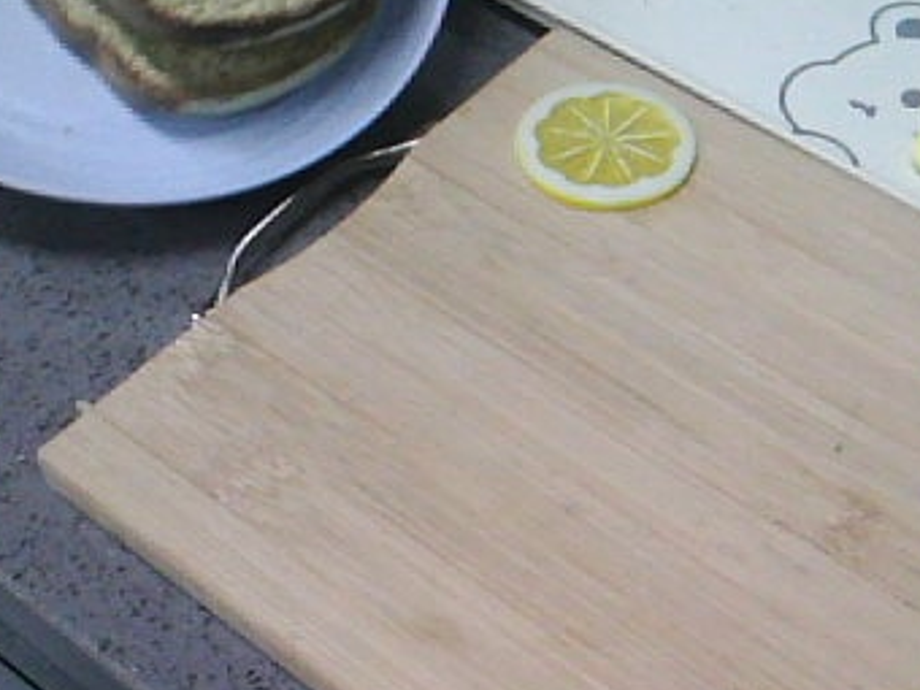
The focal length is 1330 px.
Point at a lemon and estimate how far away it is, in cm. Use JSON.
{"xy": [596, 144], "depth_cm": 43.2}
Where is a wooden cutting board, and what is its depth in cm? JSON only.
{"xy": [550, 477], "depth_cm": 36.3}
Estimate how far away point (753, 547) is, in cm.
35.3
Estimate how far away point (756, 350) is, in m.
0.391
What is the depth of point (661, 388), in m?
0.382
